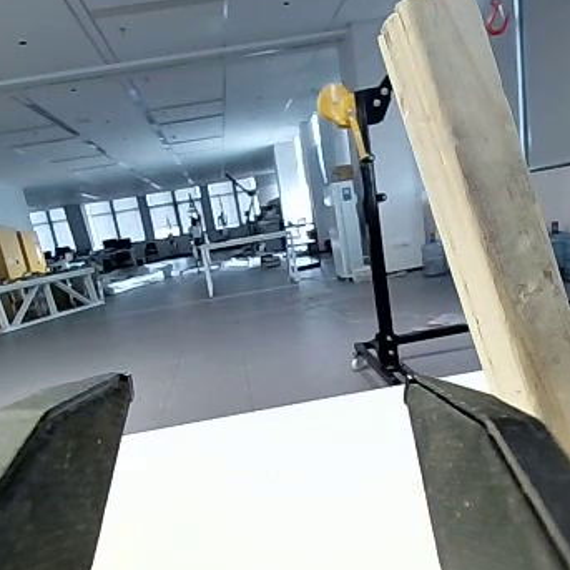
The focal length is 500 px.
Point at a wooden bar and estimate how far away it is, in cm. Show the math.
Pixel: (436, 49)
Endpoints: (454, 277), (550, 247)
Apparent span = √((550 - 454)² + (277 - 247)²) = 101 px
True span ≈ 2.9 cm
Distance = focal length × true span / apparent span = 500 × 2.9 / 101 = 14.4 cm
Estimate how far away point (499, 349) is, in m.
0.15
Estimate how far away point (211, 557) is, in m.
0.30
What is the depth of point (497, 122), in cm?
13.3
